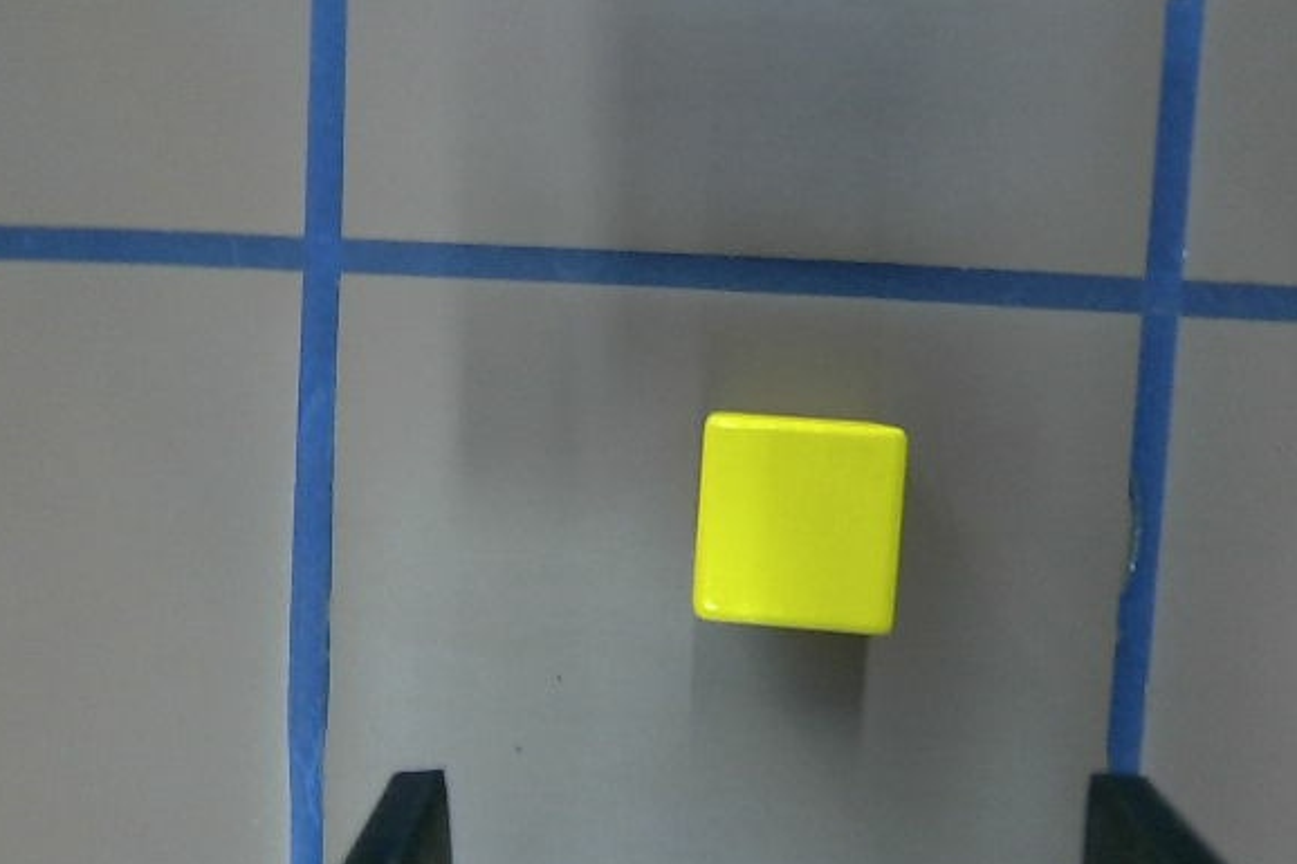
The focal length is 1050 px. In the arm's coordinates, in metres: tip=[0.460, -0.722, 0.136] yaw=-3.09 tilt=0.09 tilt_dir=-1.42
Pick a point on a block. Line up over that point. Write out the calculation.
Block: pixel (799, 494)
Going straight down, the gripper lands at: (731, 570)
Offset right in the picture ≈ 0.017 m
Offset up in the picture ≈ 0.019 m
Picture right, in the arm's axes = (cos(yaw), sin(yaw)) = (cos(-3.09), sin(-3.09)) = (-0.999, -0.052)
Picture up, in the arm's axes = (-sin(yaw), cos(yaw)) = (0.052, -0.999)
Move = offset right × picture right + offset up × picture up = 0.017 × (-0.999, -0.052) + 0.019 × (0.052, -0.999) = (-0.016, -0.020) m
Target = tip + move = (0.460, -0.722) + (-0.016, -0.020) = (0.444, -0.742) m
Distance to move = √((-0.016)² + (-0.020)²) = 0.026 m
Lined up already (within 0.02 m)? 0.026 ≥ 0.02, so no
